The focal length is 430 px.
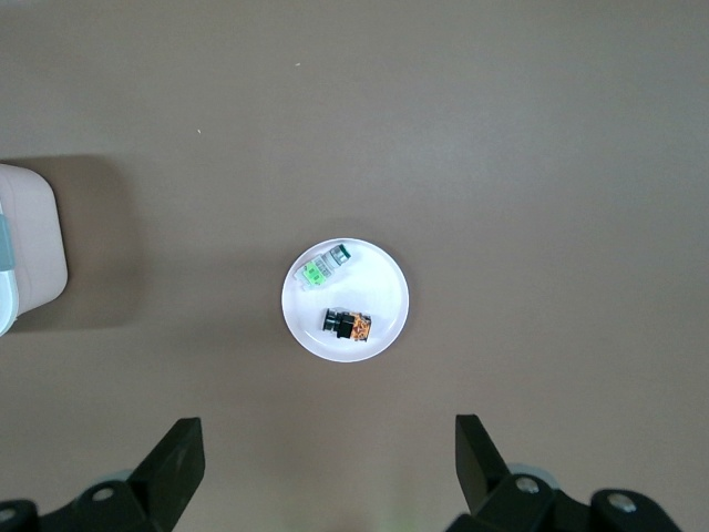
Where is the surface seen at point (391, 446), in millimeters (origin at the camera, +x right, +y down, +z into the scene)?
(55, 283, 679)

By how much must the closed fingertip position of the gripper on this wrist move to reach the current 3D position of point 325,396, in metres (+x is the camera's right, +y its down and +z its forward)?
(-0.039, 0.140, 0.504)

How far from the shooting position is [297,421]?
0.675m

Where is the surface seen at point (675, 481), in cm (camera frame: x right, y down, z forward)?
(51.0, 34.2, 68.1)

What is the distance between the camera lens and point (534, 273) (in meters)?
0.630

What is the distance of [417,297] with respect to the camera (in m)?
0.639

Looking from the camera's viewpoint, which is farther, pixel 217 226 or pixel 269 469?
pixel 269 469

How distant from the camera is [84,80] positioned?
597mm

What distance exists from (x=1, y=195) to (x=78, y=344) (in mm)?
261

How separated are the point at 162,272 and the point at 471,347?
0.479 metres

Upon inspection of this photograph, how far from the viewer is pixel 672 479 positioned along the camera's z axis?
680 millimetres

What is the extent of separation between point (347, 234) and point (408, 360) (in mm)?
214

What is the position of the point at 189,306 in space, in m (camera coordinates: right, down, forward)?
(-0.253, 0.059, 0.648)

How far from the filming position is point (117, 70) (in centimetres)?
59.4

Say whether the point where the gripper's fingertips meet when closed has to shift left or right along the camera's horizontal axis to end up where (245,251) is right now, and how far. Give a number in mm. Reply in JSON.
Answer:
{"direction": "left", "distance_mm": 154}

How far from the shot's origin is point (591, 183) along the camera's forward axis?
1.991ft

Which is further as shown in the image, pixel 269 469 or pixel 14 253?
pixel 269 469

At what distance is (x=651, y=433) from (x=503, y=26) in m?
0.653

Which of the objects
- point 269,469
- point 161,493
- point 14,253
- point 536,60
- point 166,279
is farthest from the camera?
point 269,469

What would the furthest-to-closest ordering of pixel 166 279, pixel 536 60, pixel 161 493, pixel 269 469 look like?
pixel 269 469 → pixel 166 279 → pixel 536 60 → pixel 161 493

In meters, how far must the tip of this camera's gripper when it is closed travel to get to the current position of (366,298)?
0.475

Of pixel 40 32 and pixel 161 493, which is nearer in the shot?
pixel 161 493

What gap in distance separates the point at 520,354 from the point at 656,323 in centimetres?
20.8

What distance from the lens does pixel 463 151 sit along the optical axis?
603 mm

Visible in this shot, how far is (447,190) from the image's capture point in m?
0.613

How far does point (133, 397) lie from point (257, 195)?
0.378 metres

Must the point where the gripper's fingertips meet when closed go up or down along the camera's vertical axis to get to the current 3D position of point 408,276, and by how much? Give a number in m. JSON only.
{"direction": "up", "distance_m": 0.047}
